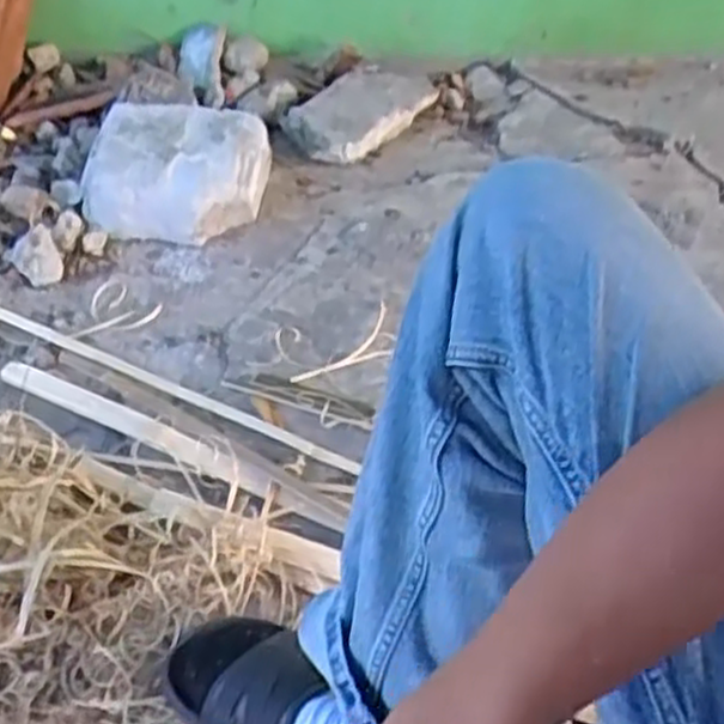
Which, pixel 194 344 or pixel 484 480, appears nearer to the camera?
pixel 484 480

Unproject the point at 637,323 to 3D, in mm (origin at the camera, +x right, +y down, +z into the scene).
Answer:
(139, -20, 480)

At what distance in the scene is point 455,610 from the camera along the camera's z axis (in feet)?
1.996

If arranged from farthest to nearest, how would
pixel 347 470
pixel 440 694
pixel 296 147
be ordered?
pixel 296 147
pixel 347 470
pixel 440 694

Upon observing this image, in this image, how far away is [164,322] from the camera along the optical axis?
118.3cm

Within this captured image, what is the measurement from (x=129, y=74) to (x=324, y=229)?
513mm

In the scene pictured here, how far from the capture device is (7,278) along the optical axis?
122.2 centimetres

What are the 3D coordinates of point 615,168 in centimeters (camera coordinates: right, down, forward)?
(36.3, -27.8, 134.9)

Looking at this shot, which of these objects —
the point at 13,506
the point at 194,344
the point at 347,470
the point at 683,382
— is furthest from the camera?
the point at 194,344

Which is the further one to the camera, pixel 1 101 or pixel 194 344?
pixel 1 101

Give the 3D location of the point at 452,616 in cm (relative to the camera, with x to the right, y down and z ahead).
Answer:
(5.8, 16.3, 61.1)

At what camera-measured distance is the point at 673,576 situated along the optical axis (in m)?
0.384

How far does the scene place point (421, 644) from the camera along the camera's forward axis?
2.047 ft

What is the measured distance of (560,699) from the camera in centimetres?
36.2

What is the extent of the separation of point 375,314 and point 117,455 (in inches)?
14.30

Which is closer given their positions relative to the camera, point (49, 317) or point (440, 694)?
point (440, 694)

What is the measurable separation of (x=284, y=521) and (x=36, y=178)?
0.733 m

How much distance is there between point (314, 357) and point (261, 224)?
0.306 meters

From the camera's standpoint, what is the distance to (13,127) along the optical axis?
1422 mm

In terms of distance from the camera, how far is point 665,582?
383 mm

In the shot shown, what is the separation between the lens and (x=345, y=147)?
1392 mm

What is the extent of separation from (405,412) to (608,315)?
16.9 centimetres

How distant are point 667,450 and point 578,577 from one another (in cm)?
7.2
